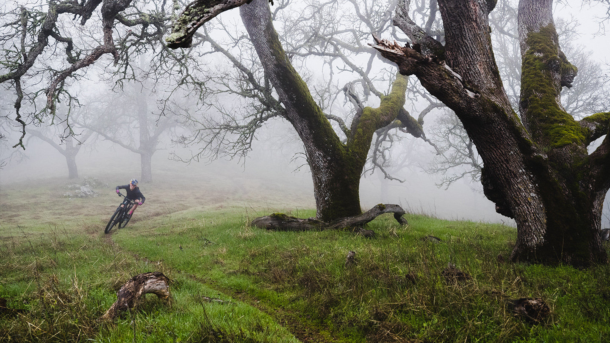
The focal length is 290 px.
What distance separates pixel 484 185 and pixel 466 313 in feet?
9.59

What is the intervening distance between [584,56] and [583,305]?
26.0 metres

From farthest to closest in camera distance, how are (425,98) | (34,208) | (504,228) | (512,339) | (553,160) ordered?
(34,208), (425,98), (504,228), (553,160), (512,339)

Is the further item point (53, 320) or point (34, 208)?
point (34, 208)

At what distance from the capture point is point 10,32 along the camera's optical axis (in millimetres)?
7309

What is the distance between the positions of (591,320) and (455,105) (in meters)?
3.09

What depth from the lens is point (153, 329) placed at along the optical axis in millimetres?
2814

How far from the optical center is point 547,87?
18.3 ft

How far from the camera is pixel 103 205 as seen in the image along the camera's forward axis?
19.7 m

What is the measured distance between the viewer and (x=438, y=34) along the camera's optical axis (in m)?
10.3

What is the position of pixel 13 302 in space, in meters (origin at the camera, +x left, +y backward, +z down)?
(3.61, -3.53, 1.62)

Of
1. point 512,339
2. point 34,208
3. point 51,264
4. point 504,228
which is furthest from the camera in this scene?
point 34,208

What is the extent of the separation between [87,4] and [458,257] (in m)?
9.01

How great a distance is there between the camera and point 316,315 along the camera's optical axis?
3701mm

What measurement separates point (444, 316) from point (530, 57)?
5.94 metres

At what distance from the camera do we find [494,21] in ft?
52.1

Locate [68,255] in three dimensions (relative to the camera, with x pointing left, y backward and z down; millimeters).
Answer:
(5321, -6422, 1895)

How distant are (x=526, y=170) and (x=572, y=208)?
2.77ft

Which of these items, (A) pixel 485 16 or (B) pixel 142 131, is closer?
(A) pixel 485 16

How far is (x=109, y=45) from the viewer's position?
622cm

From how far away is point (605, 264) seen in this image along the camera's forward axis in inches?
165

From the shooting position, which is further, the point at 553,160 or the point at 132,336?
the point at 553,160

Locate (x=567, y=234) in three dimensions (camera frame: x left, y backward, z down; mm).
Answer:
(-4032, -4379, 967)
